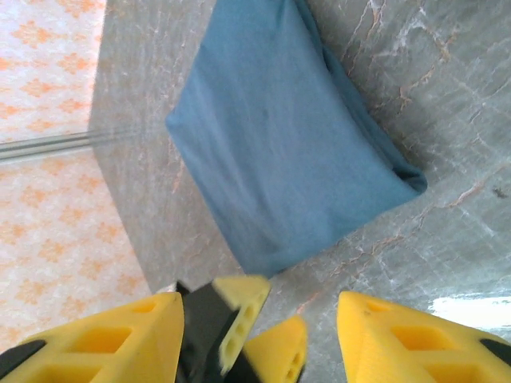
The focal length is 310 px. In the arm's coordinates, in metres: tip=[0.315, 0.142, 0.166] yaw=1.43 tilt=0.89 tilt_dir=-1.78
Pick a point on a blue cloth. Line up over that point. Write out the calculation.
Blue cloth: pixel (290, 161)
Where the gripper would land: (457, 186)
Offset right in the picture ≈ -0.103 m
Offset up in the picture ≈ -0.002 m
Picture right, in the arm's axes = (cos(yaw), sin(yaw)) = (cos(1.43), sin(1.43)) = (0.140, 0.990)
Picture up, in the arm's axes = (-sin(yaw), cos(yaw)) = (-0.990, 0.140)
Move = offset right × picture right + offset up × picture up = -0.103 × (0.140, 0.990) + (-0.002) × (-0.990, 0.140) = (-0.012, -0.102) m
Goal = tip + move = (0.315, 0.142) + (-0.012, -0.102) = (0.303, 0.040) m
Distance to move = √((-0.012)² + (-0.102)²) = 0.103 m
Lined up before the move (within 0.02 m)? 0.103 ≥ 0.02, so no
